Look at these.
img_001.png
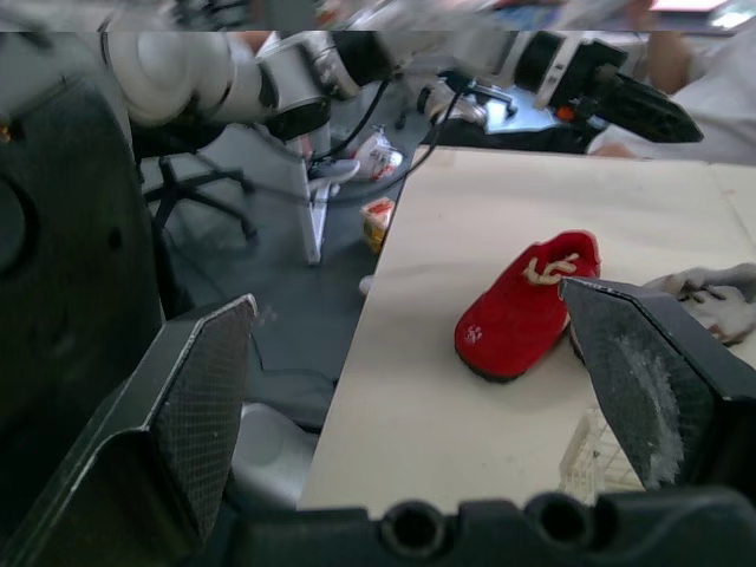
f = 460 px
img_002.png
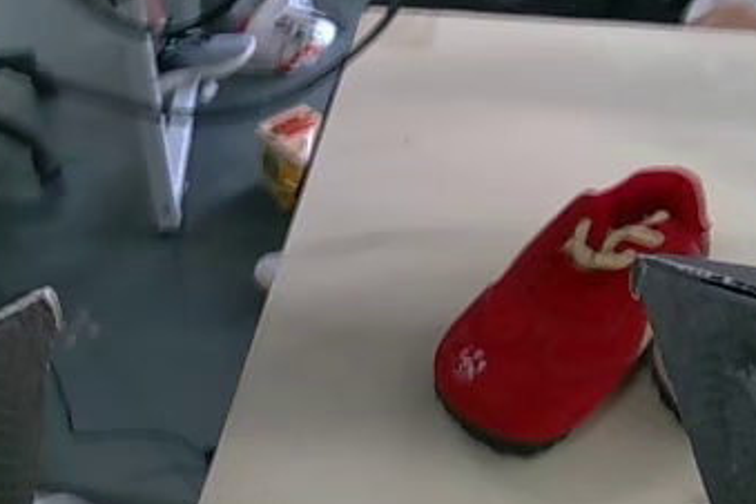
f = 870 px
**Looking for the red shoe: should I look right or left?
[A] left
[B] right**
B

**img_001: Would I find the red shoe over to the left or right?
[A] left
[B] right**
B

